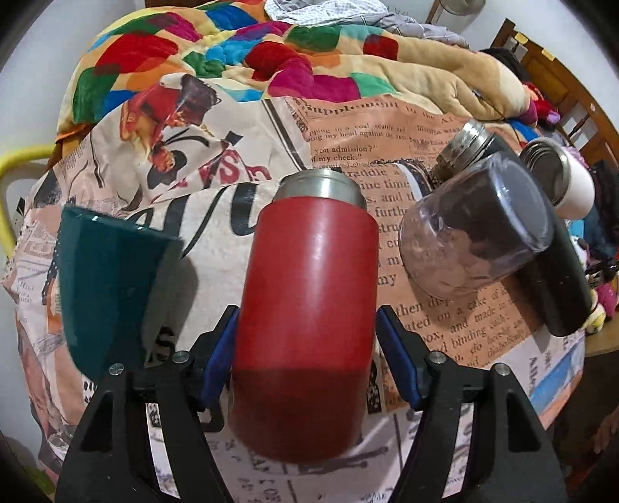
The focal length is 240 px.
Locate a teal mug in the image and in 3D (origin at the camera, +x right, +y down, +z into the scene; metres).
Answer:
[107, 286], at (-0.080, 0.014, 0.070)

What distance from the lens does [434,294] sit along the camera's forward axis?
0.460ft

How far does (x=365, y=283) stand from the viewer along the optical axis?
0.295 ft

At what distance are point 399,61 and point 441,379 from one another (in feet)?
1.993

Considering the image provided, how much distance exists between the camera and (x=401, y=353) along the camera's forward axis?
0.257ft

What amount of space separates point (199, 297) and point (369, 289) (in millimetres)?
99

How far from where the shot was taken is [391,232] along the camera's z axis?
152 millimetres

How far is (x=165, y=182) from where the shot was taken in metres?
0.221

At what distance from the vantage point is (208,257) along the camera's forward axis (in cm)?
13.9

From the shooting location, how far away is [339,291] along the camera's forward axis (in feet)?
0.270

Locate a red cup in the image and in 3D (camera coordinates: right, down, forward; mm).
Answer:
(310, 305), at (0, 18, 79)

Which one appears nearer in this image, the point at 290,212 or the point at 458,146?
the point at 290,212

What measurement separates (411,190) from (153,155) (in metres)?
0.274

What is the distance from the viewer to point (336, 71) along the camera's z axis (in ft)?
1.165

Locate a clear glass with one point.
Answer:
(477, 231)

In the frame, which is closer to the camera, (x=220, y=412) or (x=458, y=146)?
(x=220, y=412)

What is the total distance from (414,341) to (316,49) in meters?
0.562

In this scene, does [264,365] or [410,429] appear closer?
[264,365]

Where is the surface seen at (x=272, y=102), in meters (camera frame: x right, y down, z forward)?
(-0.051, -0.203, 0.280)

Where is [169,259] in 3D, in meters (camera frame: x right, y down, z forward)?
(-0.063, 0.004, 0.096)
